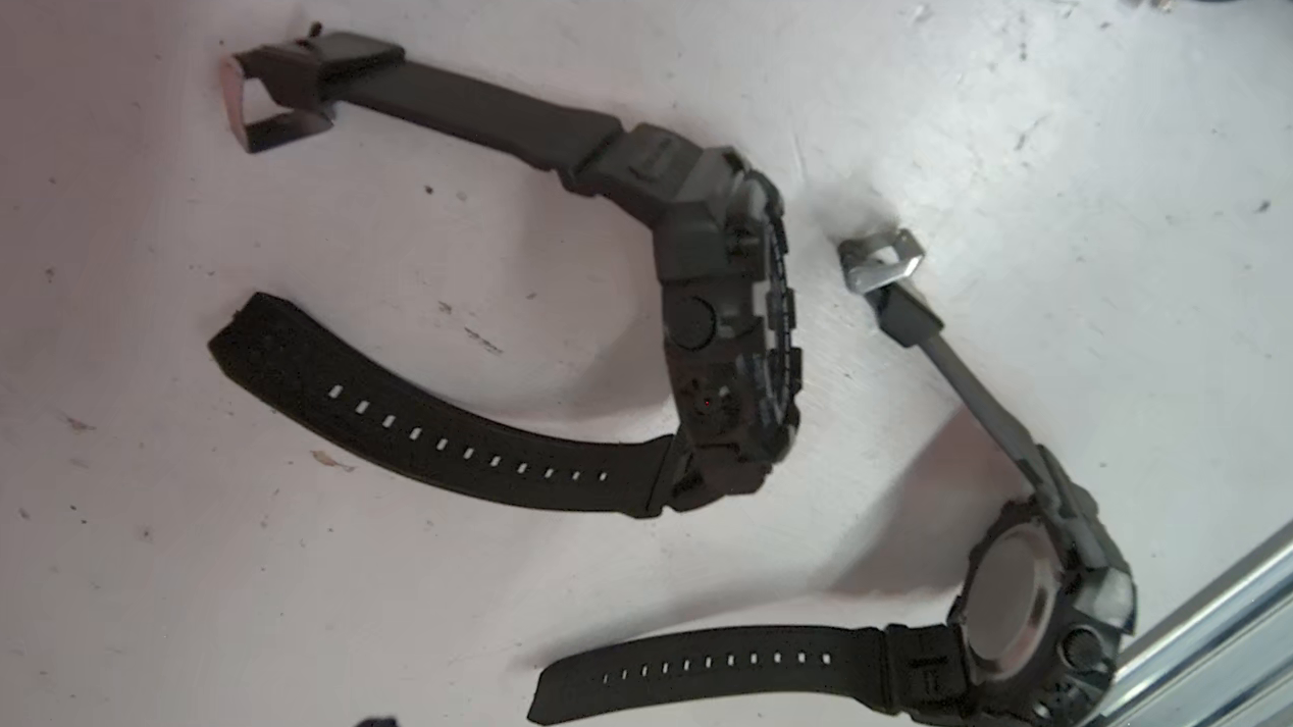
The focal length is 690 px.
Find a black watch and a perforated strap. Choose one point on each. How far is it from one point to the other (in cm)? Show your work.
Black watch: at (707, 204), depth: about 10.5 cm
Perforated strap: at (278, 353), depth: about 15.0 cm
Offset in the image plane: about 9.4 cm
Depth offset = 15.0 - 10.5 = 4.5 cm
Straight-line distance = sqrt(offset in the image plane^2 + depth offset^2) = sqrt(9.4^2 + 4.5^2) = 10.4 cm
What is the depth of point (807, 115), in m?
0.14
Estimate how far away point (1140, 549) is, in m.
0.19
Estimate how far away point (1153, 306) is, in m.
0.16
